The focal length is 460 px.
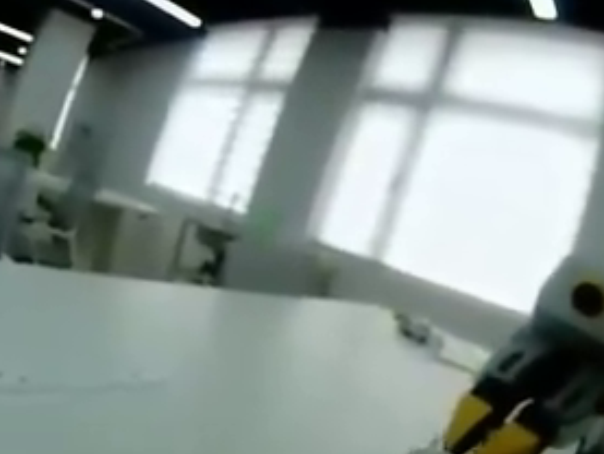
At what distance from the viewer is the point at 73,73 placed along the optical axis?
188.15 inches

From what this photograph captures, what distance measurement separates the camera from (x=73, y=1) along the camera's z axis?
165.24 inches

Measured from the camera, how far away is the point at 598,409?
0.23 meters

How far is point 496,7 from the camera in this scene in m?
2.58

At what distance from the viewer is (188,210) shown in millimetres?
3849

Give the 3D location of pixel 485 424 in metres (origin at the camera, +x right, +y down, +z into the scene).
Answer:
(0.102, 0.113, 0.232)

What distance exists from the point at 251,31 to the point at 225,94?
2.010 feet

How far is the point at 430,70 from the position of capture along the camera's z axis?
2.79 metres

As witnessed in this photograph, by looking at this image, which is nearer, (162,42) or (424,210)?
(424,210)

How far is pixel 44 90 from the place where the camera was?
4.50 m

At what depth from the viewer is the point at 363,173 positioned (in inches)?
116.03

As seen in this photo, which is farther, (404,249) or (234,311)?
(404,249)

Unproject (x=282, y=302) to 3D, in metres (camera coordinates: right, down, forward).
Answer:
(-0.073, 0.264, 1.639)

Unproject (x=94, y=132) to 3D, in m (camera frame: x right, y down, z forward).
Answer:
(-2.538, -1.160, 5.111)

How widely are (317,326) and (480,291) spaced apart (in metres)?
1.33

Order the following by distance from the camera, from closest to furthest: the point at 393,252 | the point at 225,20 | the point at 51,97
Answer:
the point at 393,252, the point at 225,20, the point at 51,97

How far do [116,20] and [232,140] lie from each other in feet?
7.79

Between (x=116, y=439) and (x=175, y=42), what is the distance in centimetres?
472.8

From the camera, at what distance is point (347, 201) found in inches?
117.38

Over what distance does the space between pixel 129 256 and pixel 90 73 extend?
3.68m

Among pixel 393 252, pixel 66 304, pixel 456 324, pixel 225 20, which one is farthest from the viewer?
pixel 225 20

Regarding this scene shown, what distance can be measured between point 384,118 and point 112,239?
204.9cm
